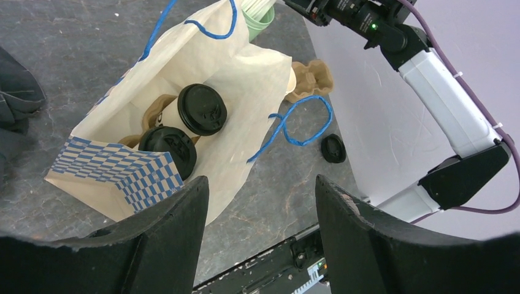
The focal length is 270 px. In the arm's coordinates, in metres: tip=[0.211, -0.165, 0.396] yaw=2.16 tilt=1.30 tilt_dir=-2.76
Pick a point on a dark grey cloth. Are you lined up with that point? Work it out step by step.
Dark grey cloth: at (15, 113)
Going straight down, the gripper lands at: (120, 223)
Offset right in the image ≈ -0.157 m
Offset up in the image ≈ 0.125 m
Image right, in the arm's axes = (cos(yaw), sin(yaw)) = (cos(2.16), sin(2.16)) = (-0.556, 0.831)
Image up, in the arm's axes = (-sin(yaw), cos(yaw)) = (-0.831, -0.556)
Move = offset right × image right + offset up × image up = -0.157 × (-0.556, 0.831) + 0.125 × (-0.831, -0.556) = (-0.017, -0.200) m
Goal = tip + move = (0.211, -0.165) + (-0.017, -0.200) = (0.194, -0.365) m
Length of the move = √((-0.017)² + (-0.200)²) = 0.201 m
Lined up (within 0.02 m)? 0.201 ≥ 0.02, so no
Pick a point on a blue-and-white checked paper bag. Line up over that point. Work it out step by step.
Blue-and-white checked paper bag: at (119, 177)
Going straight down, the gripper lands at: (120, 223)
Offset right in the image ≈ -0.035 m
Offset up in the image ≈ 0.044 m
Image right, in the arm's axes = (cos(yaw), sin(yaw)) = (cos(2.16), sin(2.16)) = (-0.556, 0.831)
Image up, in the arm's axes = (-sin(yaw), cos(yaw)) = (-0.831, -0.556)
Move = offset right × image right + offset up × image up = -0.035 × (-0.556, 0.831) + 0.044 × (-0.831, -0.556) = (-0.017, -0.054) m
Goal = tip + move = (0.211, -0.165) + (-0.017, -0.054) = (0.194, -0.219) m
Length of the move = √((-0.017)² + (-0.054)²) = 0.057 m
Lined up before moving (within 0.02 m)? 0.057 ≥ 0.02, so no
